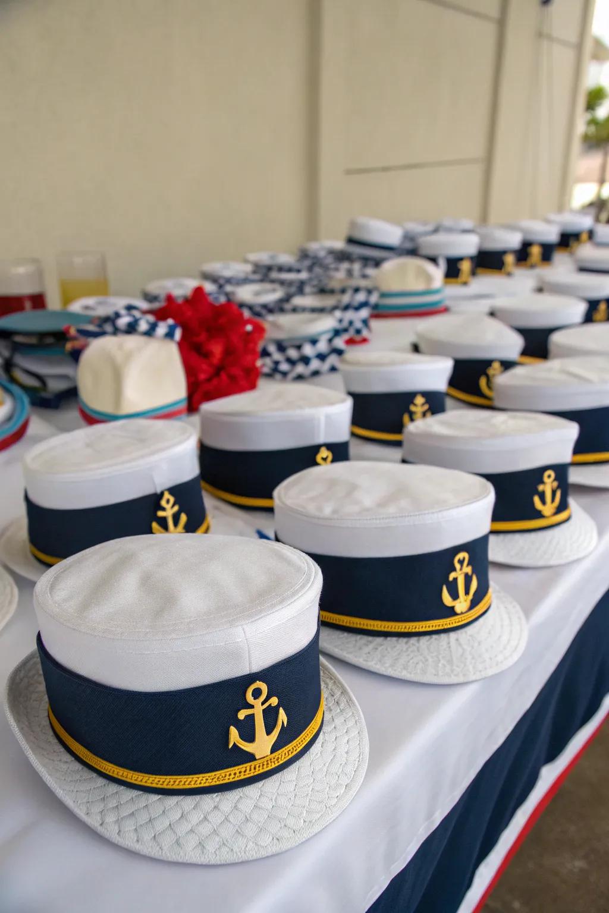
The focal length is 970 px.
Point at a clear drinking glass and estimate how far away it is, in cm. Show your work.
Pixel: (81, 276)
Edges: (60, 298), (102, 254)
Size in the image = √((102 − 60)² + (298 − 254)²) = 61 px
Actual size ≈ 11.8 cm
Distance from the camera = focal length × actual size / size in the image = 970 × 11.8 / 61 = 187.6 cm
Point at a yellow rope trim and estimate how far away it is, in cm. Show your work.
Pixel: (194, 777)
Edges: (76, 755), (308, 742)
Size in the image = √((308 − 76)² + (755 − 742)²) = 232 px
Actual size ≈ 14.5 cm
Distance from the camera = focal length × actual size / size in the image = 970 × 14.5 / 232 = 60.6 cm
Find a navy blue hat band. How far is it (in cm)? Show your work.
Pixel: (190, 725)
Edges: (53, 730), (322, 720)
Size in the image = √((322 − 53)² + (730 − 720)²) = 269 px
Actual size ≈ 16.5 cm
Distance from the camera = focal length × actual size / size in the image = 970 × 16.5 / 269 = 59.5 cm
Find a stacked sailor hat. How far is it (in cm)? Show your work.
Pixel: (402, 570)
Edges: (311, 469), (498, 670)
Size in the image = √((498 − 311)² + (670 − 469)²) = 275 px
Actual size ≈ 21.6 cm
Distance from the camera = focal length × actual size / size in the image = 970 × 21.6 / 275 = 76.2 cm
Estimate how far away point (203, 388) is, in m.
1.35
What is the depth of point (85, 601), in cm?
60.5
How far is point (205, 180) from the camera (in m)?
2.74
